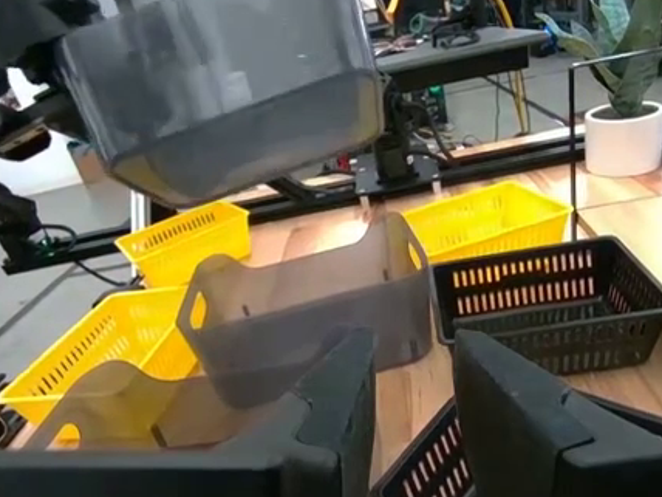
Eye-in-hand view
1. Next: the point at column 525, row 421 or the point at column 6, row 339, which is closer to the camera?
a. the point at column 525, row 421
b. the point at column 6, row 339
a
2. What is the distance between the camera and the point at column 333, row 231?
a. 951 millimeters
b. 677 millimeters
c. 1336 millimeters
b
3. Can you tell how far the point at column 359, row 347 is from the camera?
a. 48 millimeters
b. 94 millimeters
b
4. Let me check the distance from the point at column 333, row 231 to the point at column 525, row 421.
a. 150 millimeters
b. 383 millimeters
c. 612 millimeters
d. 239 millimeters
c
